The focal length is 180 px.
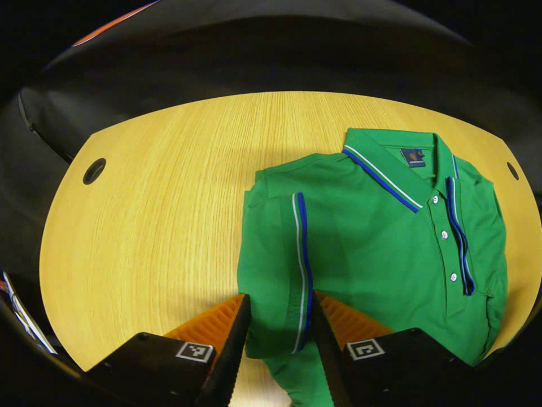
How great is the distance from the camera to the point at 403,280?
0.117 meters

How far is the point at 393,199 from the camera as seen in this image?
0.499 ft

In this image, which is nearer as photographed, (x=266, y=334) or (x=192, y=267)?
(x=266, y=334)

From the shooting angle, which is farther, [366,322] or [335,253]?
[335,253]

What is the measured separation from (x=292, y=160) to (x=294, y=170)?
0.016 m

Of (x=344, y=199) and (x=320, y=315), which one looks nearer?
(x=320, y=315)

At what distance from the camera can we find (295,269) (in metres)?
0.134

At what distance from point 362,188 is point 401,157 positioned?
0.265 feet

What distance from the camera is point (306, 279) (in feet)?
0.412

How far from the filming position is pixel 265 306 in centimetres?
11.9

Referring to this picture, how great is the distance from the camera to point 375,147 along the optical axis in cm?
16.8

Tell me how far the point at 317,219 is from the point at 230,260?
8.7 centimetres

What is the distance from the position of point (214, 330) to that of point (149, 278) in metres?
0.122

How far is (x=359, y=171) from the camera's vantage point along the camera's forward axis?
0.166 meters

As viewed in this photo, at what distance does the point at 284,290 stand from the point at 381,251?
0.309 ft

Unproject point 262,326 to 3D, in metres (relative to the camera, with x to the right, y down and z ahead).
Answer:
(-0.008, 0.109, 0.111)

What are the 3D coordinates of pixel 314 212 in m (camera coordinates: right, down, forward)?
(0.038, 0.009, 0.154)

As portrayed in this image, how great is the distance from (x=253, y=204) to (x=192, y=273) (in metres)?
0.095

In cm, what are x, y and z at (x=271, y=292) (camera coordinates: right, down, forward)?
(0.0, 7.8, 12.5)

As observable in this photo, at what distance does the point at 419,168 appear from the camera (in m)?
0.160

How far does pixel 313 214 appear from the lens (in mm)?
154
